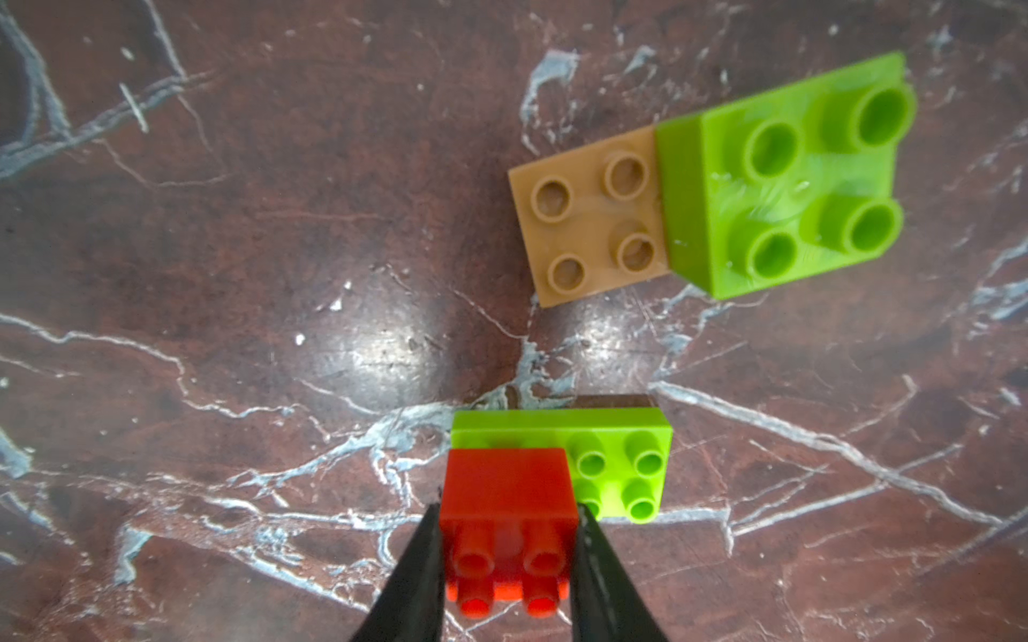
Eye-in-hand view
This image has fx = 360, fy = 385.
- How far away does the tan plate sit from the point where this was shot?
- About 8.3 cm.
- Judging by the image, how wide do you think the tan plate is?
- About 3.1 cm.
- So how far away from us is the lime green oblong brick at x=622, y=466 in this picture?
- About 10.6 cm.
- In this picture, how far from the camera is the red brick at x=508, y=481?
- About 8.8 cm.
